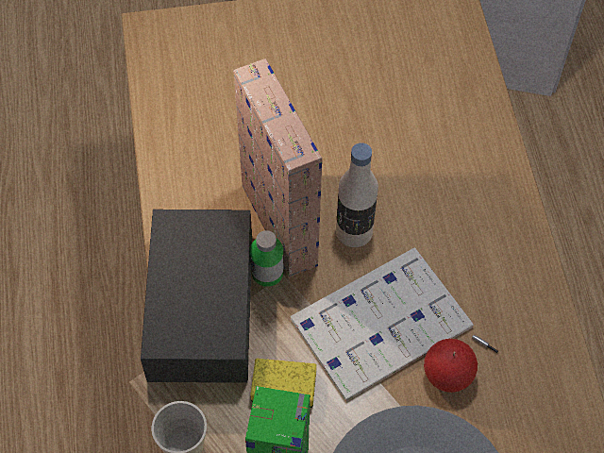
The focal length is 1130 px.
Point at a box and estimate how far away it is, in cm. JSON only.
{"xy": [278, 165], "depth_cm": 157.3}
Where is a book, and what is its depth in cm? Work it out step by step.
Pixel: (380, 323)
Edges: (318, 359), (442, 285)
Apparent size = √((442 - 318)² + (359 - 285)²) = 144 px
Real size ≈ 23.1 cm
Depth = focal length × real size / apparent size = 1130 × 23.1 / 144 = 181.3 cm
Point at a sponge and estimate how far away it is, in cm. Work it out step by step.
Pixel: (284, 377)
Edges: (252, 379), (314, 385)
Apparent size = √((314 - 252)² + (385 - 379)²) = 62 px
Real size ≈ 9.2 cm
Depth = focal length × real size / apparent size = 1130 × 9.2 / 62 = 167.7 cm
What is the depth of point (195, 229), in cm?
174.0
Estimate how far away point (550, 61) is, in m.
2.626
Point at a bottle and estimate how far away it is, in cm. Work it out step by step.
Pixel: (266, 259)
Edges: (250, 258), (282, 258)
Apparent size = 282 - 250 = 32 px
Real size ≈ 4.9 cm
Depth = focal length × real size / apparent size = 1130 × 4.9 / 32 = 173.0 cm
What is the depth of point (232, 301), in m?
1.679
